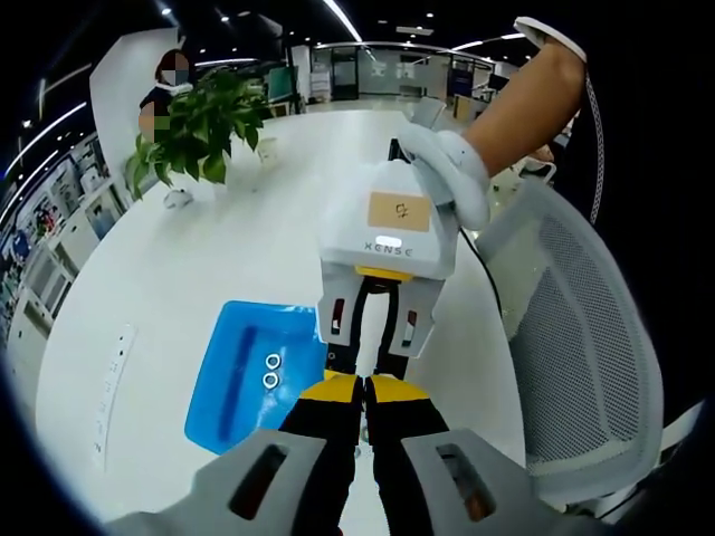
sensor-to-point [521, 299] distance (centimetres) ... 30
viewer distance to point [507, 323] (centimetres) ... 31
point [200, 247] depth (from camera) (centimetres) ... 39
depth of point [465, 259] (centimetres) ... 36
